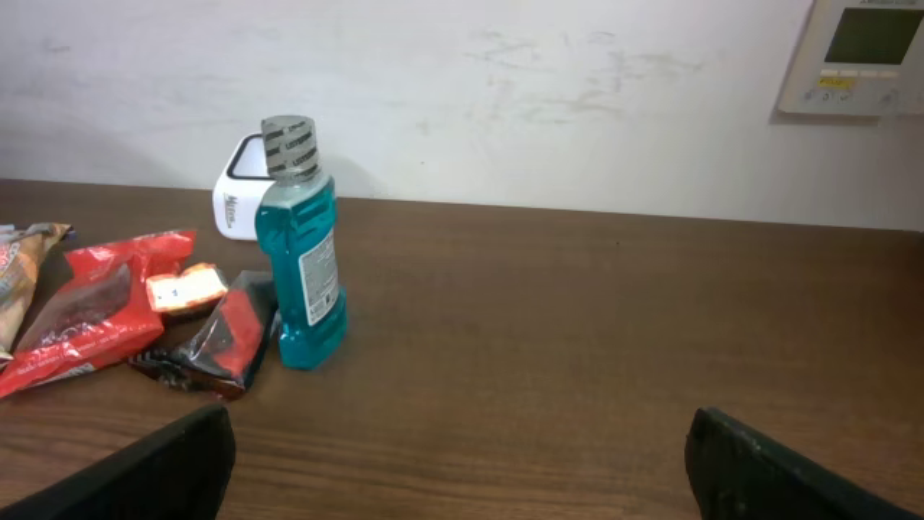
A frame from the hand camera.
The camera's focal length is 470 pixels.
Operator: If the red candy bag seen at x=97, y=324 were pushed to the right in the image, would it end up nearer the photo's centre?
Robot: yes
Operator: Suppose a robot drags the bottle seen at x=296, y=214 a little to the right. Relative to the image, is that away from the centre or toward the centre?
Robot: toward the centre
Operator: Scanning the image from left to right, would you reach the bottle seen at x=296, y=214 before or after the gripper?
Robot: before
